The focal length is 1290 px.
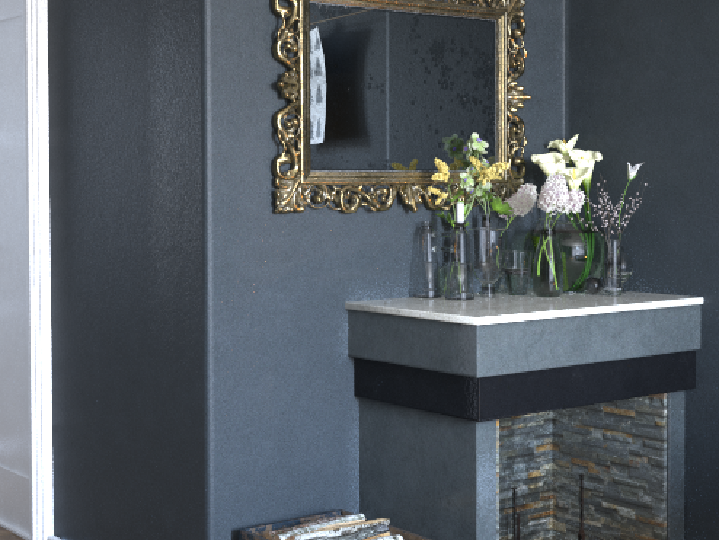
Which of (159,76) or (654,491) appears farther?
(654,491)

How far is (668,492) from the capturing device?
4244 millimetres

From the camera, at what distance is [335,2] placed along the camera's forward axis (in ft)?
13.0

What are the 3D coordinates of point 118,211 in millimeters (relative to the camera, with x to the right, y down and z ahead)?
(-787, -191, 4212)

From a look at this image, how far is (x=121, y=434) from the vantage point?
168 inches

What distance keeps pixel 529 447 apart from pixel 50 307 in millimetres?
1783

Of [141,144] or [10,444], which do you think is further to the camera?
[10,444]

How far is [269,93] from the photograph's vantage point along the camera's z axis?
3.88 m

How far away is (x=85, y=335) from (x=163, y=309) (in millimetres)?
573

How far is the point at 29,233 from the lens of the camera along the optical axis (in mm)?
4630

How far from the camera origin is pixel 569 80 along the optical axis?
463 cm

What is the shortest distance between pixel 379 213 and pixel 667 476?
128cm

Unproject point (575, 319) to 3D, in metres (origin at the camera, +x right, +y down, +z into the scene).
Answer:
(0.65, 0.15, 3.86)

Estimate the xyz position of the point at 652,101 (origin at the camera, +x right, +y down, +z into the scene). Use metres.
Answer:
(0.99, -0.57, 4.33)

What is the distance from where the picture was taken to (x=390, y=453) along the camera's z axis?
13.2ft

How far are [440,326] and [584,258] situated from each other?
78cm

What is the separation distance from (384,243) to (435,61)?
2.06 ft

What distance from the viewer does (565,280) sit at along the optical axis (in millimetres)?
4324

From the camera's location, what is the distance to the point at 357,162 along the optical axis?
160 inches

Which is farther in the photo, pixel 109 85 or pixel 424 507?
pixel 109 85

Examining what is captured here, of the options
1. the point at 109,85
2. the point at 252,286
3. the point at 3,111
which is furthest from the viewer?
the point at 3,111

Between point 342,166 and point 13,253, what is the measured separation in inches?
64.0

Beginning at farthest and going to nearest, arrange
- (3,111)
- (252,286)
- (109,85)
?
(3,111) > (109,85) > (252,286)
